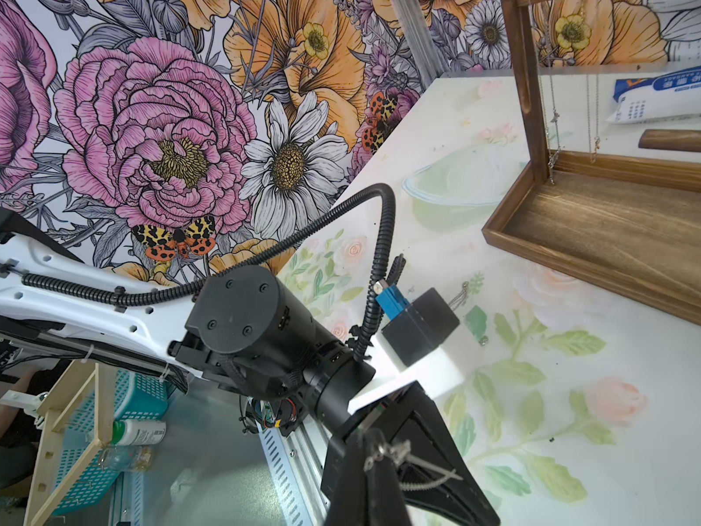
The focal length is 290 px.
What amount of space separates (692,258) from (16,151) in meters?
0.944

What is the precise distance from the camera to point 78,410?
2.638ft

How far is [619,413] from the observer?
0.908 ft

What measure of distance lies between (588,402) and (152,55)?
31.65 inches

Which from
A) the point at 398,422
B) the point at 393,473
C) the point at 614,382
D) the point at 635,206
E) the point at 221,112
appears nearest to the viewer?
the point at 393,473

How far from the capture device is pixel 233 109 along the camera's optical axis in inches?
25.06

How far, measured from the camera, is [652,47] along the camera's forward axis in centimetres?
44.6

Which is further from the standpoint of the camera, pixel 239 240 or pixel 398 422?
pixel 239 240

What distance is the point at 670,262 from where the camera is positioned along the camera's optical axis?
0.308 metres

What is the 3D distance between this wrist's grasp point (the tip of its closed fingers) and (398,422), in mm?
110

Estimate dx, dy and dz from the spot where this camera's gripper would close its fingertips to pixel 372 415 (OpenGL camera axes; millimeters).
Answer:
(9, -41, -100)

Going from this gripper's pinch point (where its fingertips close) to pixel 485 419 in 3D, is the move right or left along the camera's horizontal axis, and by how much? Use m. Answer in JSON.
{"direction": "right", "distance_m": 0.159}

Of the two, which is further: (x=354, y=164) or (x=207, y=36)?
(x=354, y=164)

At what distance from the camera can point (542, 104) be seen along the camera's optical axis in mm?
368

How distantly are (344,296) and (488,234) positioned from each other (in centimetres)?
28.7

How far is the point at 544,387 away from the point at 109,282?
0.462m

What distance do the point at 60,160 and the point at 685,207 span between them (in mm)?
918

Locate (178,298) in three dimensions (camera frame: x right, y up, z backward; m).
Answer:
(-0.156, -0.031, -0.275)

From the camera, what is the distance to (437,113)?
699 millimetres

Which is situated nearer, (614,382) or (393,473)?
(393,473)

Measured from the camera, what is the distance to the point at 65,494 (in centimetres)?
60.7

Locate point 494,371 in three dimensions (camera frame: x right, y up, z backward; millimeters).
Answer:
(185, -129, -362)

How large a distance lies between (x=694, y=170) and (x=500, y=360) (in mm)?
289

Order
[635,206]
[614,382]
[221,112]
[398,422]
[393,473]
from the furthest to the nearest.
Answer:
[221,112] > [635,206] > [614,382] > [398,422] > [393,473]

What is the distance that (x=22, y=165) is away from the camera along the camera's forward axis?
1.704 ft

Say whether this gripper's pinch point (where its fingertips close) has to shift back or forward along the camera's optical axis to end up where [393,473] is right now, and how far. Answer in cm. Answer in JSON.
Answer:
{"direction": "back", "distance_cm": 2.2}

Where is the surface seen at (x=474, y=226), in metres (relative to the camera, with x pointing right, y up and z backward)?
(0.209, 0.056, -0.485)
